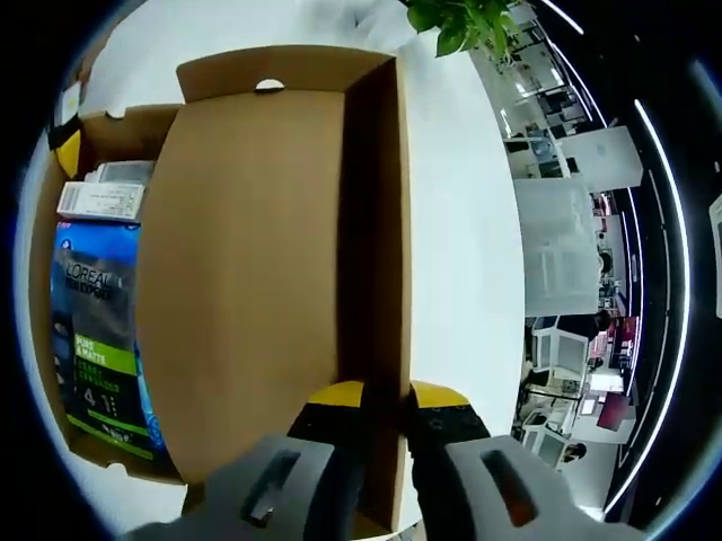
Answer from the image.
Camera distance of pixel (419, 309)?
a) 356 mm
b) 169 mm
a
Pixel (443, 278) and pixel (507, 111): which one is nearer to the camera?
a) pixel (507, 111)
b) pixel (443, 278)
b
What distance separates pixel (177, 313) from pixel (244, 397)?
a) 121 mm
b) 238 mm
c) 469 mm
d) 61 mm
d
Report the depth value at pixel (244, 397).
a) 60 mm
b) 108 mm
b
